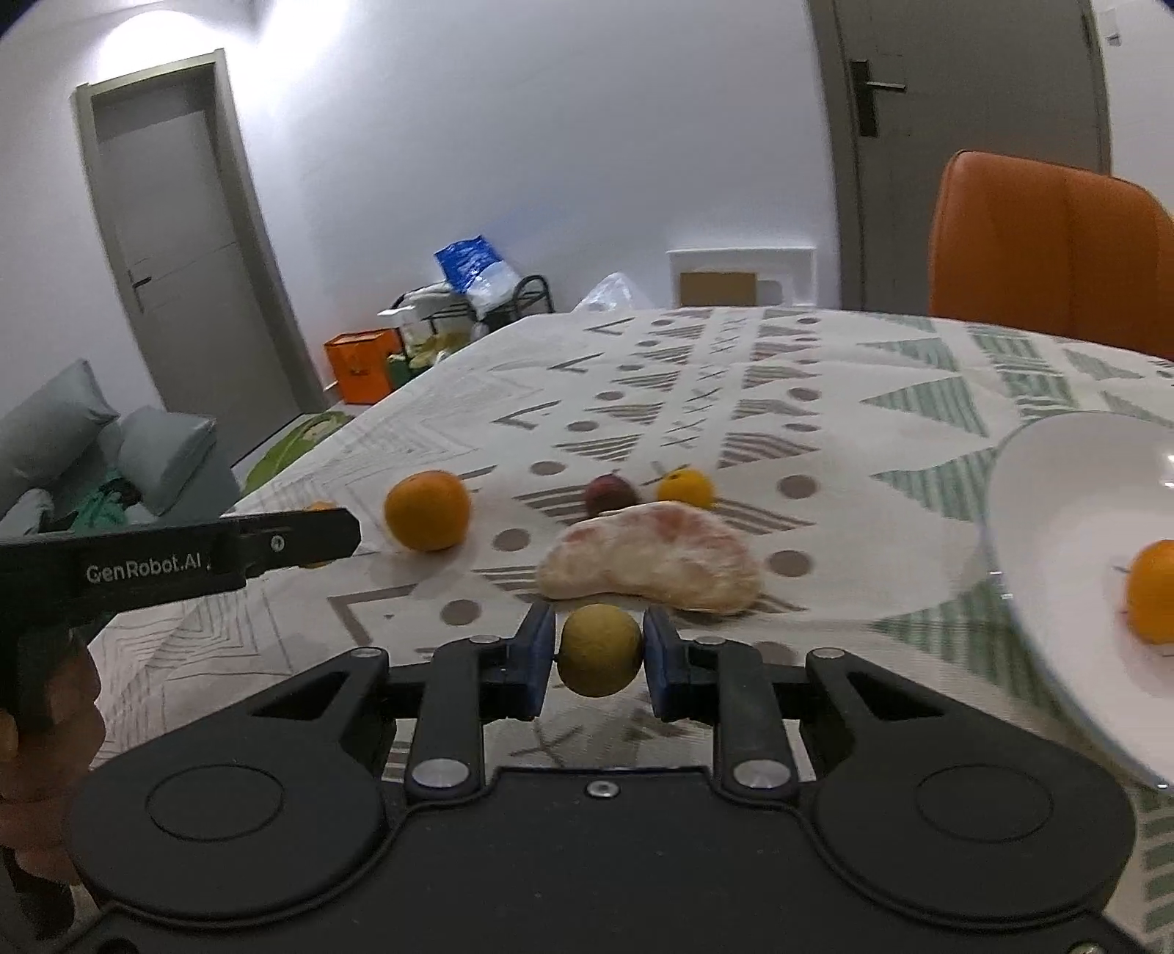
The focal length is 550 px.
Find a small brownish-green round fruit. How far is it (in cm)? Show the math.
Pixel: (601, 650)
Endpoints: (591, 697), (610, 605)
Apparent span = sqrt((610 - 591)^2 + (697 - 605)^2) = 94 px
True span: about 2.2 cm
Depth = focal length * true span / apparent span = 550 * 2.2 / 94 = 12.9 cm
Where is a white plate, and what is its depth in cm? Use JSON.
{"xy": [1073, 525], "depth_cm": 17.4}
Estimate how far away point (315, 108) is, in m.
1.796
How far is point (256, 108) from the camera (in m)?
1.799
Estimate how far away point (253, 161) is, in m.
1.912
